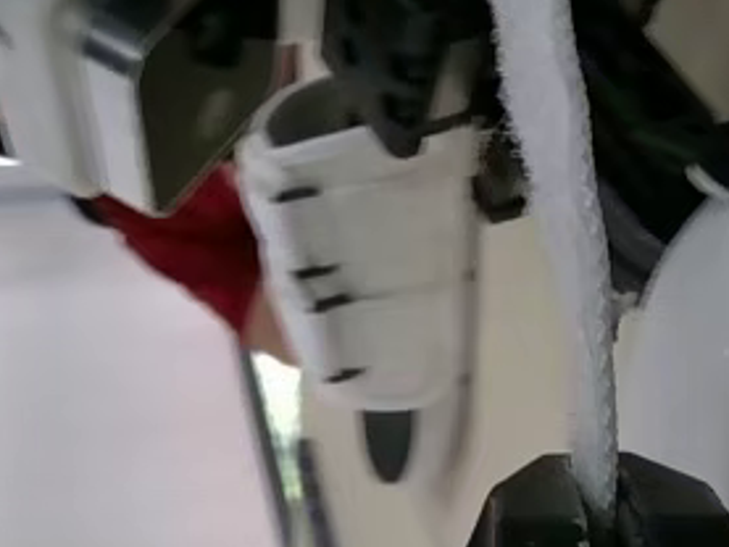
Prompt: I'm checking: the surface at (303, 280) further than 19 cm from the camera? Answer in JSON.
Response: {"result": true}

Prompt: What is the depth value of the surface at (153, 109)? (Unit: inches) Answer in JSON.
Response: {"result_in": 7.0}

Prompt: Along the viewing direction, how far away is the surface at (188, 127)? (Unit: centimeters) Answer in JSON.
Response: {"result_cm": 19.0}

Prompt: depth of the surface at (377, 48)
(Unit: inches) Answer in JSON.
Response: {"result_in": 7.6}

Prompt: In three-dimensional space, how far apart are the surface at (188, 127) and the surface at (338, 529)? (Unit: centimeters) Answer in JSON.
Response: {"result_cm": 52.9}

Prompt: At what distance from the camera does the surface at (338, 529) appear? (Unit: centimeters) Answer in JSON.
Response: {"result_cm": 68.2}

